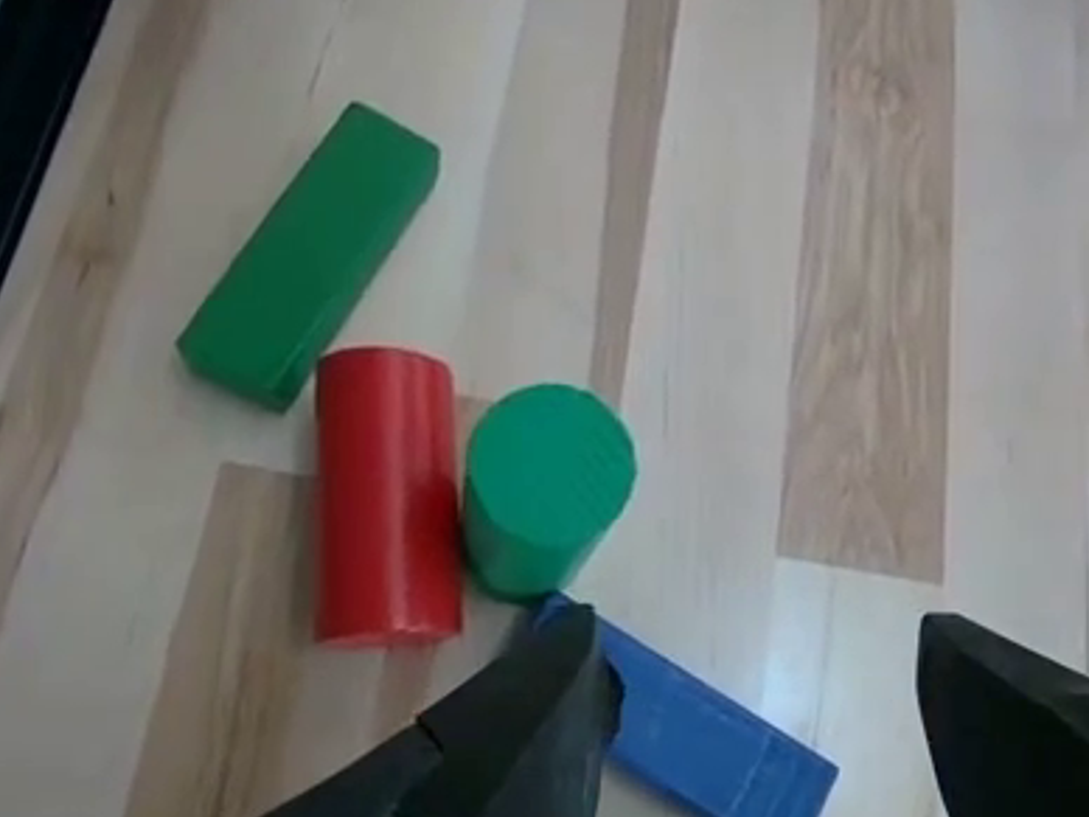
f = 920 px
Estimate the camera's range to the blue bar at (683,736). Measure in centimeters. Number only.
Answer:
19.5
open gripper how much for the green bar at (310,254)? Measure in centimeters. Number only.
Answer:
2.6
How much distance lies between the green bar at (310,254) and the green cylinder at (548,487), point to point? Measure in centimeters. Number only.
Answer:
9.4
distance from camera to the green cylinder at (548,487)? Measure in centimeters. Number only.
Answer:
15.8
